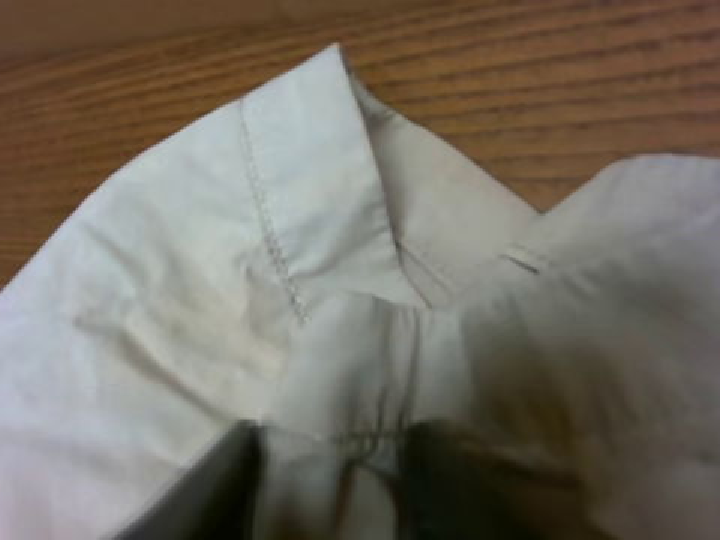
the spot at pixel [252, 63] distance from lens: 172 mm
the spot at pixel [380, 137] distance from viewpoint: 139 mm
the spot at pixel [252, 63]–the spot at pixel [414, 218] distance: 94 mm
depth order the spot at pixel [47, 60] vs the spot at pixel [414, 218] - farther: The spot at pixel [47, 60]
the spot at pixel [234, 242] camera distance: 120 mm
